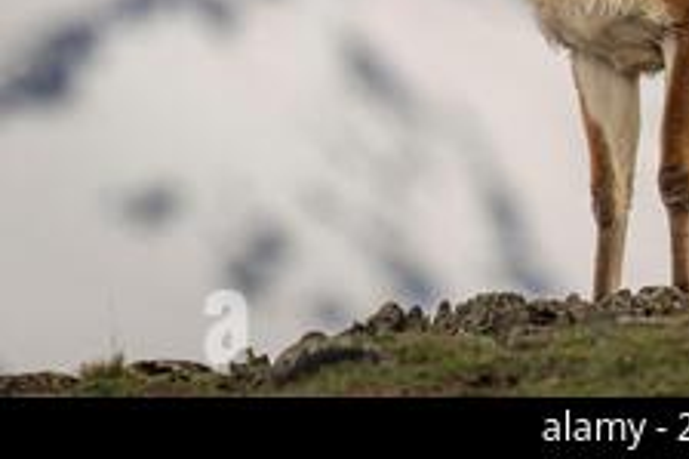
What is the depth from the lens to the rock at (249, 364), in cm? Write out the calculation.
Edges: (228, 364), (271, 364)
Real size across the view: about 24.3 cm
Apparent size = 271 - 228 = 43 px
Focal length: about 3290 px
Distance from the camera = focal length * real size / apparent size = 3290 * 24.3 / 43 = 1859.2 cm
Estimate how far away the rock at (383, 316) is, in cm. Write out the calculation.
Edges: (363, 323), (410, 314)
Real size across the view: about 28.6 cm
Apparent size = sqrt((410 - 363)^2 + (323 - 314)^2) = 48 px
Distance from the camera = focal length * real size / apparent size = 3290 * 28.6 / 48 = 1960.3 cm
